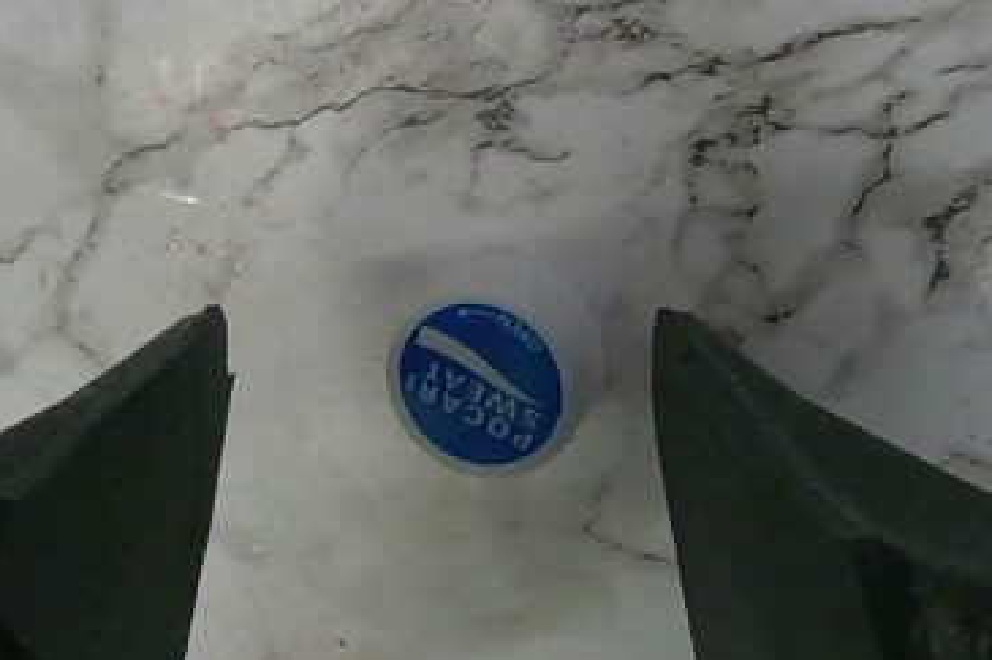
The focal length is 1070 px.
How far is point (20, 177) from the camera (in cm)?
18.9
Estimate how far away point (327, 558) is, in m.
0.185
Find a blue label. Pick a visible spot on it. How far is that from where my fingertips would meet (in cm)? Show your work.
Where the fingertips would meet: pixel (436, 343), depth ≈ 14.9 cm
Blue label: pixel (479, 378), depth ≈ 14.8 cm
Ahead = object depth - fingertip depth = 14.8 - 14.9 = -0.1 cm
Right of the fingertips ≈ 0.6 cm
Down from the fingertips ≈ 0.5 cm
Total distance = sqrt(ahead^2 + right^2 + down^2) = sqrt((-0.1)^2 + 0.6^2 + 0.5^2) = 0.8 cm
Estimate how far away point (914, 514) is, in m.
0.078
